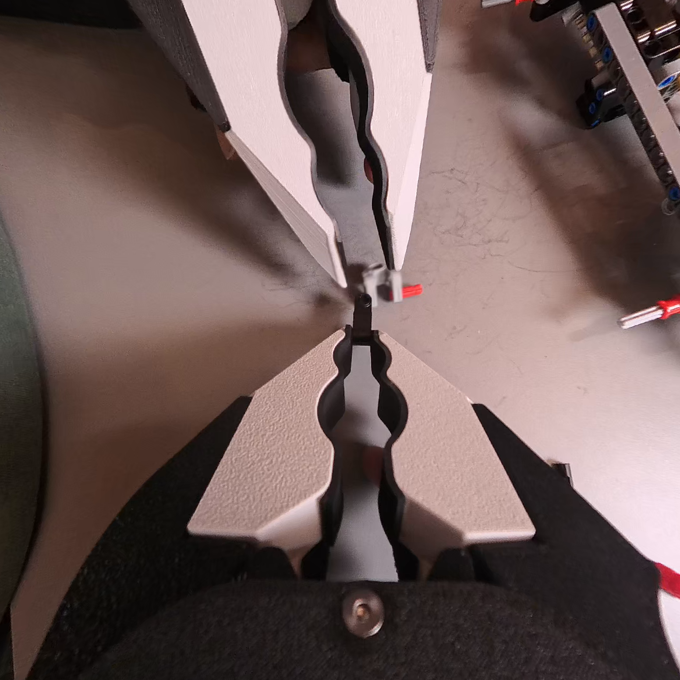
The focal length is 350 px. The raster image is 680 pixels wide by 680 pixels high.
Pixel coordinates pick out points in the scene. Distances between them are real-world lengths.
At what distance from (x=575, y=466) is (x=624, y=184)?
14.2cm

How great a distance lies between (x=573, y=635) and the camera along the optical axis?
4.2 centimetres

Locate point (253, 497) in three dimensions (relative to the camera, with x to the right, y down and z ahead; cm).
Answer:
(-1.7, 3.1, 6.9)

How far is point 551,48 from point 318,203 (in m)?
0.18

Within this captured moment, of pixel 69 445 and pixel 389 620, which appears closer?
pixel 389 620

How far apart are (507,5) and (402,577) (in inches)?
11.99

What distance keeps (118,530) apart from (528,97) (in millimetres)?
251

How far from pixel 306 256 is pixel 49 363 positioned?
5.11 inches

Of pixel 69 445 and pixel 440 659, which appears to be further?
pixel 69 445

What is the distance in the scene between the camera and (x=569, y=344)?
0.15m

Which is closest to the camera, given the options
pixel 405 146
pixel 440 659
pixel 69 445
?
pixel 440 659

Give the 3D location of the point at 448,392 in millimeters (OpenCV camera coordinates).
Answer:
(31, 15, 95)

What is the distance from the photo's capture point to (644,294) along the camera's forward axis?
15.6cm

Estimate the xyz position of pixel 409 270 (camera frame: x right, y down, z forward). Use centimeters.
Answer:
(3.5, -3.2, 17.1)

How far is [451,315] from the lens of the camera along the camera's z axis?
6.42 inches

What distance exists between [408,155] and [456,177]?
0.07 metres

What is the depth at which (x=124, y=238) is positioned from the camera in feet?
0.63

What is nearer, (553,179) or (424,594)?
(424,594)

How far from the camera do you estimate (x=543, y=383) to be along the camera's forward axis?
0.492ft

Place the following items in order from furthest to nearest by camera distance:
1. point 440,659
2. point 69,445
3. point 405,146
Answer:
point 69,445, point 405,146, point 440,659

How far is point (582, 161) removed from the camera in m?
0.18

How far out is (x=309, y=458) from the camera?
3.02 inches

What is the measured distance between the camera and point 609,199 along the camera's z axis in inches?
6.74
